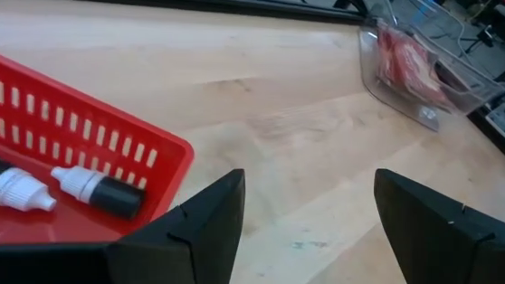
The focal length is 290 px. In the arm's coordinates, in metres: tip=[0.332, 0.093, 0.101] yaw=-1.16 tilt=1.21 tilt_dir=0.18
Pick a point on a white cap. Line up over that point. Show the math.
White cap: pixel (19, 192)
Where the gripper would land: (208, 271)
Offset right in the picture ≈ -0.103 m
Offset up in the picture ≈ 0.013 m
Picture right, in the arm's axes = (cos(yaw), sin(yaw)) = (cos(-1.16), sin(-1.16)) = (0.399, -0.917)
Picture up, in the arm's axes = (-sin(yaw), cos(yaw)) = (0.917, 0.399)
Move = offset right × picture right + offset up × picture up = -0.103 × (0.399, -0.917) + 0.013 × (0.917, 0.399) = (-0.029, 0.100) m
Goal = tip + move = (0.332, 0.093) + (-0.029, 0.100) = (0.303, 0.193) m
Distance to move = √((-0.029)² + 0.100²) = 0.104 m
Lined up before the move (within 0.02 m)? 0.104 ≥ 0.02, so no
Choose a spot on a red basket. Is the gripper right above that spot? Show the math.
Red basket: pixel (55, 128)
Where the gripper would land: (208, 271)
Offset right in the picture ≈ -0.103 m
Offset up in the picture ≈ 0.044 m
Picture right, in the arm's axes = (cos(yaw), sin(yaw)) = (cos(-1.16), sin(-1.16)) = (0.399, -0.917)
Picture up, in the arm's axes = (-sin(yaw), cos(yaw)) = (0.917, 0.399)
Move = offset right × picture right + offset up × picture up = -0.103 × (0.399, -0.917) + 0.044 × (0.917, 0.399) = (-0.001, 0.112) m
Goal = tip + move = (0.332, 0.093) + (-0.001, 0.112) = (0.331, 0.205) m
Distance to move = √((-0.001)² + 0.112²) = 0.112 m
Lined up (within 0.02 m)? 0.112 ≥ 0.02, so no
